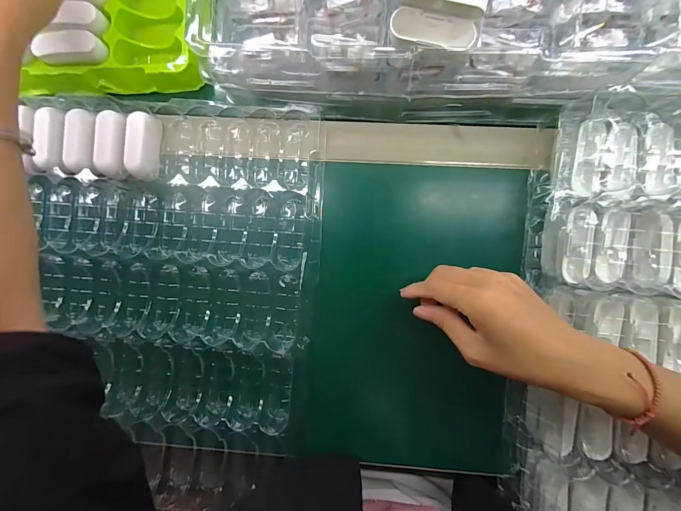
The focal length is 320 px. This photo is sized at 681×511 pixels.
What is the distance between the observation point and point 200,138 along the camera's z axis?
0.331 metres

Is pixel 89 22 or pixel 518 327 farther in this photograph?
pixel 89 22

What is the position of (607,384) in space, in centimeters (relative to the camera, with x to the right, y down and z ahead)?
(17.7, 8.5, 22.0)

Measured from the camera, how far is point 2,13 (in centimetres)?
22.3

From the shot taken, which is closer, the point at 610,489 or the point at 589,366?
the point at 589,366

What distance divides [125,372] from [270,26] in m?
0.364

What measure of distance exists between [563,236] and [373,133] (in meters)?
0.200

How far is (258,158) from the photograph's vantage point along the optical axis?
32.5cm

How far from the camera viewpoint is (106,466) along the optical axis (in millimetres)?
177

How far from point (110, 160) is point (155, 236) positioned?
82 mm

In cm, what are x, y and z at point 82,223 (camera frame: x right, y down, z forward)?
(-27.0, -3.4, 33.3)

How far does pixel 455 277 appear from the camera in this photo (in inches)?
10.30

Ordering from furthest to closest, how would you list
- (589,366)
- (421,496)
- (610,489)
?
(421,496), (610,489), (589,366)

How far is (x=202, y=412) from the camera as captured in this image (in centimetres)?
32.4

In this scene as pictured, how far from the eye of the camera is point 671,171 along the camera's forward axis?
0.266 meters

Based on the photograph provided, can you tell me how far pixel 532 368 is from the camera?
0.225 metres

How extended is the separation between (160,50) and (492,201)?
37.6cm

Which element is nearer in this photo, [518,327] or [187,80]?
[518,327]

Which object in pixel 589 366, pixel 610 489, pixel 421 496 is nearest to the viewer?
pixel 589 366

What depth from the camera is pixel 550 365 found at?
0.226 meters

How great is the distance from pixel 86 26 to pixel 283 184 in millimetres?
238

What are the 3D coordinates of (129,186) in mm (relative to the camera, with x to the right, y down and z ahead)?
(-219, -72, 330)

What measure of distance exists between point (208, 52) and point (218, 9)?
0.159 feet
